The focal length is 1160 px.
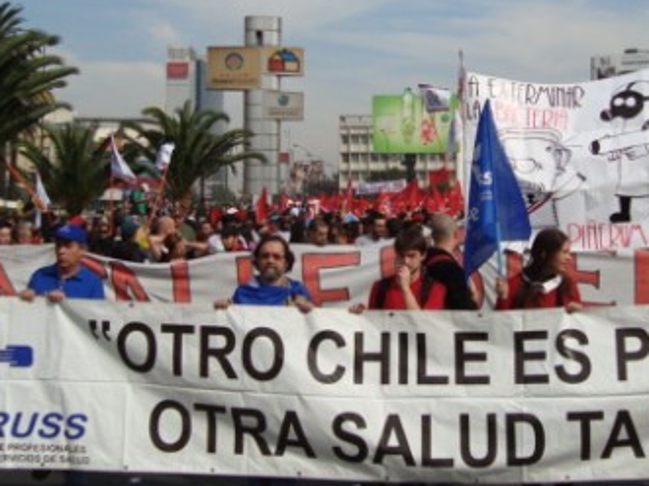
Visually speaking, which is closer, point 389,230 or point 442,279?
point 442,279

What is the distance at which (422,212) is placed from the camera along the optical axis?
2169 cm

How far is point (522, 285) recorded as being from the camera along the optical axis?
641cm

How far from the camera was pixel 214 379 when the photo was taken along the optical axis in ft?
21.1

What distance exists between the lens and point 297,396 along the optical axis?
632cm

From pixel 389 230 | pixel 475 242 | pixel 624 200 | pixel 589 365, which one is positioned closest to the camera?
pixel 589 365

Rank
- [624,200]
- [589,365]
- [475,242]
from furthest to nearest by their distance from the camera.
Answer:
1. [624,200]
2. [475,242]
3. [589,365]

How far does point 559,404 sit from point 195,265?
18.7 ft

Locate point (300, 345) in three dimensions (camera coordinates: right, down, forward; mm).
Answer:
(-124, 557, 6363)

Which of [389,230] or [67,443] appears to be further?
[389,230]

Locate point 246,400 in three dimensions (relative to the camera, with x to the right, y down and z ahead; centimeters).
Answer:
(-42, 85, 639)

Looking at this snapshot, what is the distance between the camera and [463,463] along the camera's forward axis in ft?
20.2

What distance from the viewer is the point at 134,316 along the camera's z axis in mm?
6555

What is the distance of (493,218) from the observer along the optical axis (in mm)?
7236

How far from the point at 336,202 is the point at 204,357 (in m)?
32.4

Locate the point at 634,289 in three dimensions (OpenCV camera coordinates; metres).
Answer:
(3.03, 0.46, 11.20)

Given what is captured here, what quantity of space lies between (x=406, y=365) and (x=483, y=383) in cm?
42

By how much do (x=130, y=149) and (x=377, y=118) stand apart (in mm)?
31568

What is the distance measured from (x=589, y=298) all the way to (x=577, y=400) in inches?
205

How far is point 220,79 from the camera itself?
3025 inches

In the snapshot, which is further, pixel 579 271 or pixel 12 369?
pixel 579 271

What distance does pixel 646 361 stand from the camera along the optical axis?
6112 millimetres

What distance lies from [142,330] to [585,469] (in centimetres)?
252
